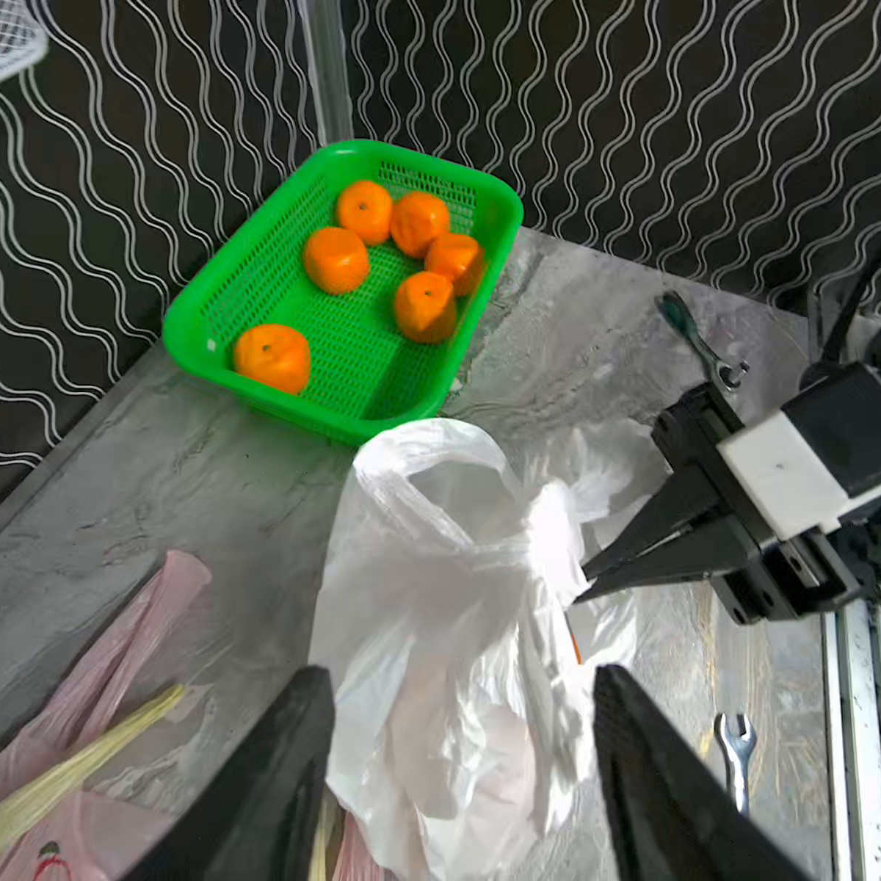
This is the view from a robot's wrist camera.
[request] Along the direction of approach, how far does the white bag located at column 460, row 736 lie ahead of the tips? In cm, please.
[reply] 6.4
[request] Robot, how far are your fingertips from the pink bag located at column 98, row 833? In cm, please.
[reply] 40.1
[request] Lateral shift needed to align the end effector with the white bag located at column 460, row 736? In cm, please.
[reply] 0.3 left
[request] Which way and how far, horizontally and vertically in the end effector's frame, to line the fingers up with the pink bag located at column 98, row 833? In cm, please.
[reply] 24.7 left / 29.5 down
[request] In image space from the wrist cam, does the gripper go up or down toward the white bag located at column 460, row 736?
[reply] down
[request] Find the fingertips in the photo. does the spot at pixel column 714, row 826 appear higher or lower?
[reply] lower
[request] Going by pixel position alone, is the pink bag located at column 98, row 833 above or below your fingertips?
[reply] below
